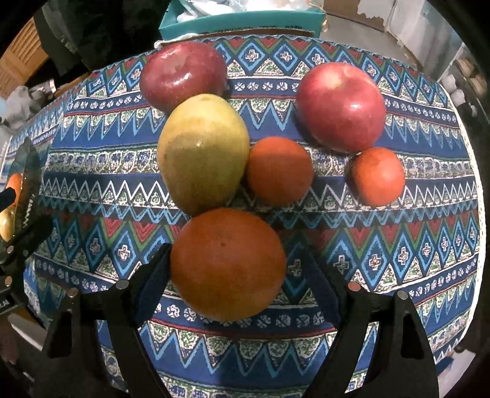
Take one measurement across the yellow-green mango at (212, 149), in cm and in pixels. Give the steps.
Real span ~ 5.6 cm
Edges: (159, 168), (249, 137)
Span in the image = sqrt((249 - 159)**2 + (168 - 137)**2) = 95 px
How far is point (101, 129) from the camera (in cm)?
16.7
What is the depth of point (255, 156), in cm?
11.2
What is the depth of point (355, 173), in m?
0.120
